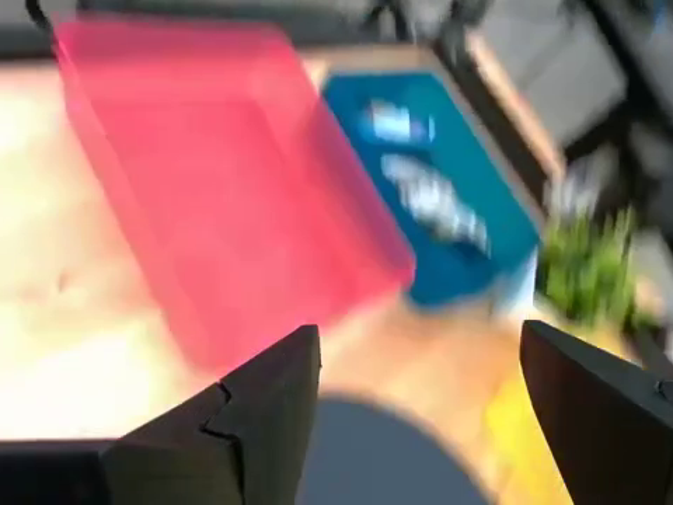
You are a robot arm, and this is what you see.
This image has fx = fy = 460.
<question>Which is closest to the camera between point <325, 288> and point <571, 215>?</question>
<answer>point <325, 288></answer>
<question>Is the distance from the camera to point <125, 208> greater than the distance to point <417, 62>?</question>
<answer>no</answer>
<question>how about point <435, 473>, is it farther than 70cm from the camera</question>
<answer>no</answer>
<question>Please report the distance between the lens and point <589, 378>.</question>
<answer>approx. 7.4cm</answer>
<question>Could you estimate how far point <253, 396> is from the camera?</question>
<answer>approx. 7.0cm</answer>
